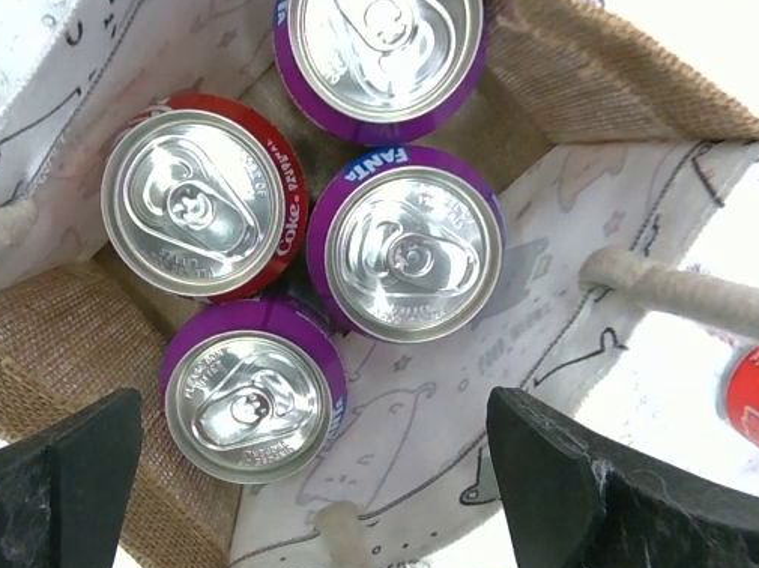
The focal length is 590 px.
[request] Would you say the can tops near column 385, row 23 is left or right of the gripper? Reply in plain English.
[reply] From the hand's current position, the can tops near column 385, row 23 are to the right.
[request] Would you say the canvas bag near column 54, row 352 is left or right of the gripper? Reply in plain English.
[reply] From the hand's current position, the canvas bag near column 54, row 352 is to the left.
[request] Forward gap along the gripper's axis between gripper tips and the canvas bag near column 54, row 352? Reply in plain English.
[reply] Along the gripper's pointing direction, the canvas bag near column 54, row 352 lies ahead of the fingertips by 0.034 m.
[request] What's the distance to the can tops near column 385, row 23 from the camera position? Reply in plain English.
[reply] The can tops near column 385, row 23 lie at roughly 0.162 m from the camera.
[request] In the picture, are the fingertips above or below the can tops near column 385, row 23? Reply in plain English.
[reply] The fingertips appear below the can tops near column 385, row 23 in the picture.
